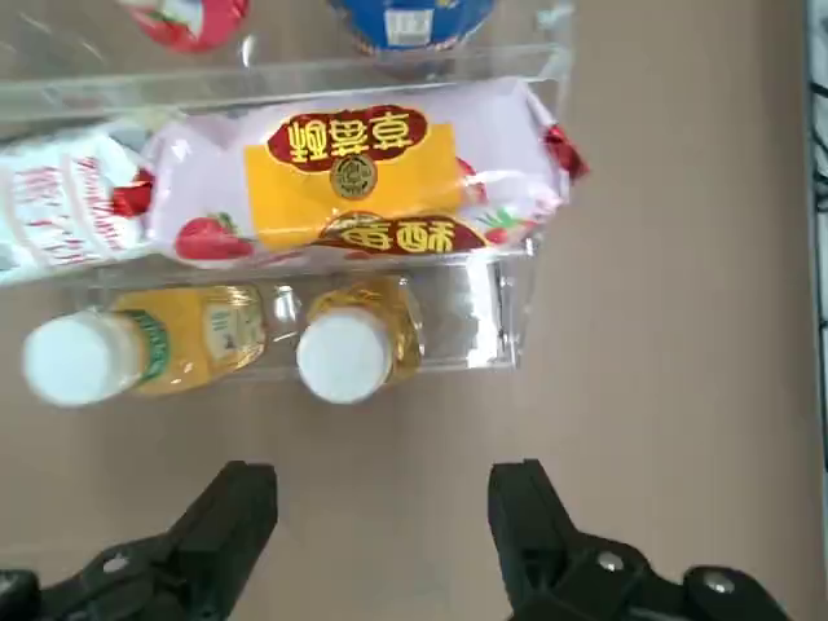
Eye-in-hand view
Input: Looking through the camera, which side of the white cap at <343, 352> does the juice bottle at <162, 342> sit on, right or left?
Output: left
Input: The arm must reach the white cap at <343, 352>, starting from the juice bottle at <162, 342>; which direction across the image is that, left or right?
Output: right
